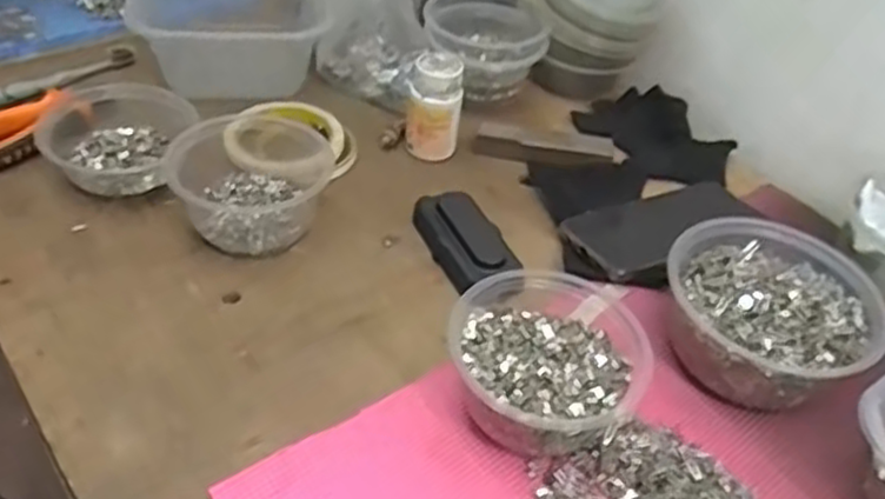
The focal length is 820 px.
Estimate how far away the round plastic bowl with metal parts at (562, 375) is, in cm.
49.1
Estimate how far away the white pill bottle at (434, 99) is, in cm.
68.8
